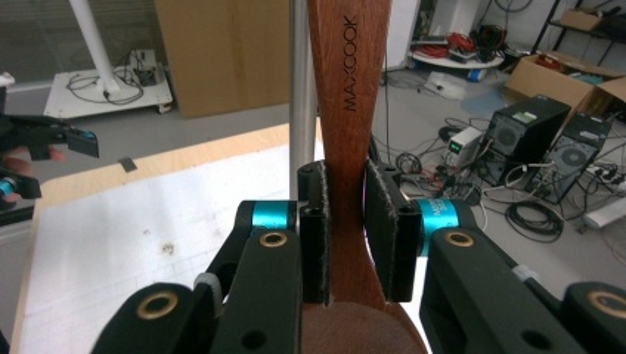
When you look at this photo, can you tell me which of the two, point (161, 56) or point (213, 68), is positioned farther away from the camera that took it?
point (161, 56)
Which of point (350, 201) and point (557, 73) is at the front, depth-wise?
point (350, 201)
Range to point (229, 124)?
2.02 m
